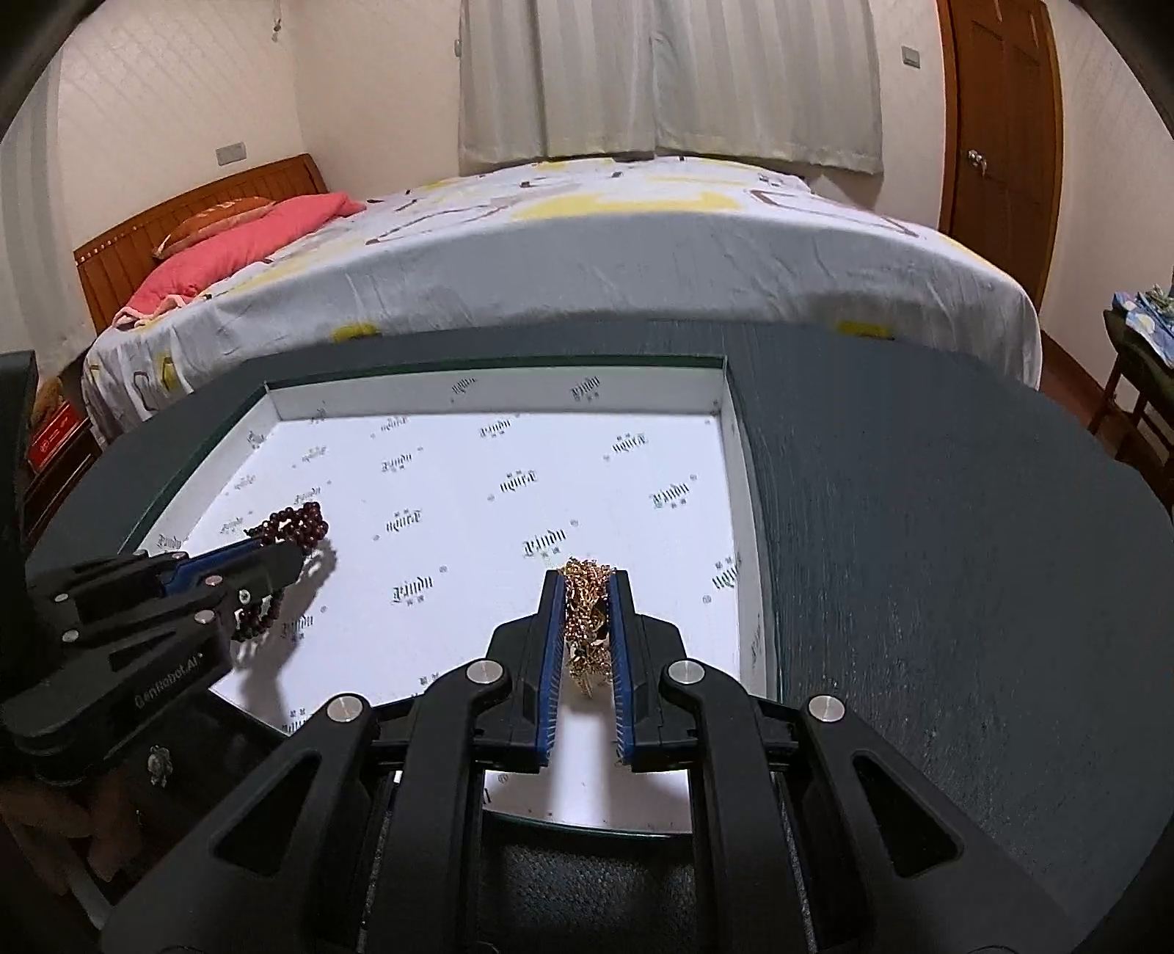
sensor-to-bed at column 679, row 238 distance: 382 millimeters
